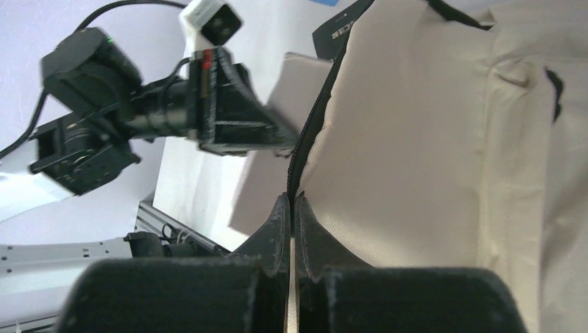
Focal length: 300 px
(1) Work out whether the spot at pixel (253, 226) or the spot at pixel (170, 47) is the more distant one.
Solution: The spot at pixel (170, 47).
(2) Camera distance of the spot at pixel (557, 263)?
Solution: 0.234 meters.
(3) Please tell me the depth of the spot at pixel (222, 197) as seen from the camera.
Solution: 0.599 meters.
